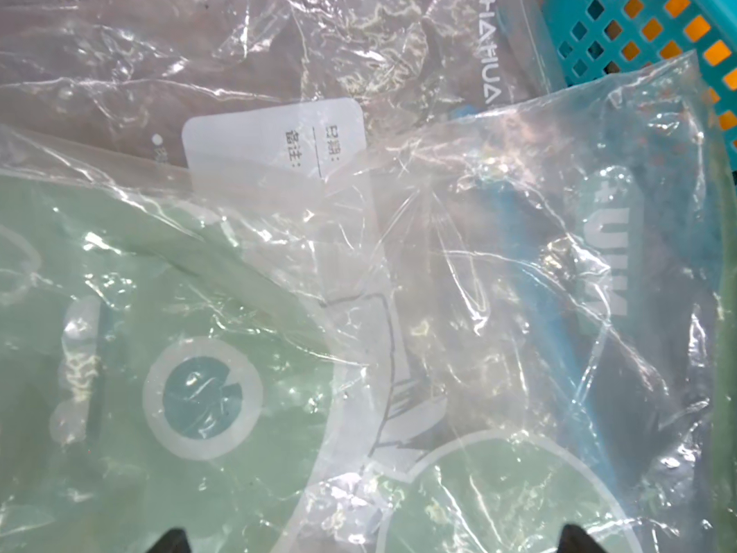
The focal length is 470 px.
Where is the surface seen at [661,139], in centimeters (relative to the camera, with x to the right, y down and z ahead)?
(10.3, -4.5, 16.2)

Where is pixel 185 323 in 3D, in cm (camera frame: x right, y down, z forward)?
(-7.0, 1.7, 17.9)

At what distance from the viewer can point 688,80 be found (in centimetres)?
15.5

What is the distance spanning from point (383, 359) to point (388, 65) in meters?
0.12

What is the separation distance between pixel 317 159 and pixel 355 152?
0.02 m

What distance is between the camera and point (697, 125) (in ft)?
0.51

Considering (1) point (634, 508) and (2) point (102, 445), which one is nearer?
(2) point (102, 445)

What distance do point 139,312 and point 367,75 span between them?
132 mm

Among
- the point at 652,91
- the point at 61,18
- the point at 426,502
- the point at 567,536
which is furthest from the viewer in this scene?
the point at 61,18

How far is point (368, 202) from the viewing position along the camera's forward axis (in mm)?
195

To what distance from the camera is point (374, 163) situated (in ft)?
0.64

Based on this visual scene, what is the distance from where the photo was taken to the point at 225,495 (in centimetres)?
17.0

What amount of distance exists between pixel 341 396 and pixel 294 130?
10.3 cm

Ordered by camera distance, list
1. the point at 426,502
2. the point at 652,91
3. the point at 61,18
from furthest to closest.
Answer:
the point at 61,18, the point at 426,502, the point at 652,91

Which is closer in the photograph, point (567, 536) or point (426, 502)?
point (567, 536)

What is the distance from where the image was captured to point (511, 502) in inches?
7.57

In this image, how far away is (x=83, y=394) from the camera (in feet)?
0.54

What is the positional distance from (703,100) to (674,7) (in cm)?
3.6

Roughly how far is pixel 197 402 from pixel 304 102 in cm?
12.1

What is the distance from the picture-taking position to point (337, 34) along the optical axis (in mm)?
205

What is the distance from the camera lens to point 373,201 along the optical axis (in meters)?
0.20

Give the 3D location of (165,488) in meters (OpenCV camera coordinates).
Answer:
(-0.072, 0.071, 0.166)

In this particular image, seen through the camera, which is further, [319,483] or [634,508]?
[634,508]
